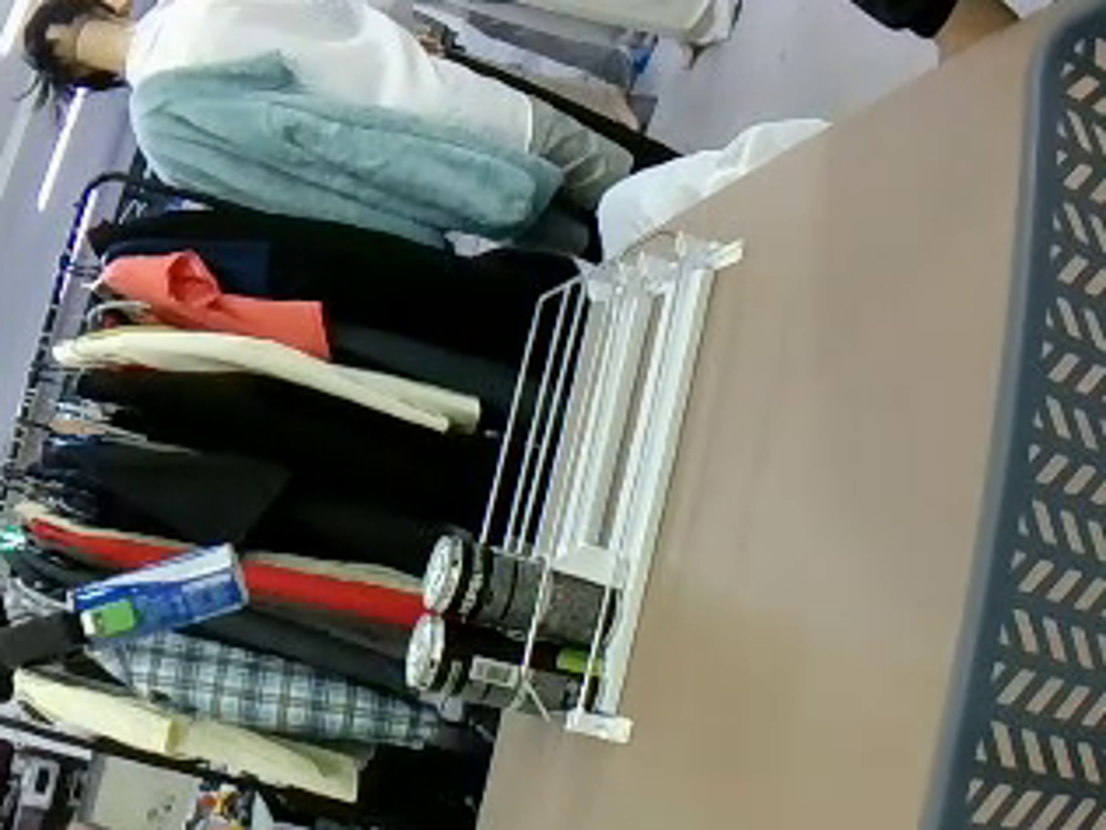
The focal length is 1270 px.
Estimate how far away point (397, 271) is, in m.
1.589
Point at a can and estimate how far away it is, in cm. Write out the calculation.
Pixel: (481, 586)
Edges: (427, 565), (601, 629)
Size in pixels = sqrt((601 - 427)**2 + (629 - 565)**2) = 185 px
Physical size ~ 13.5 cm
Depth = focal length * physical size / size in pixels = 1270 * 13.5 / 185 = 92.7 cm
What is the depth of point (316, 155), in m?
1.596
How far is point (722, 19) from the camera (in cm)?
296.4
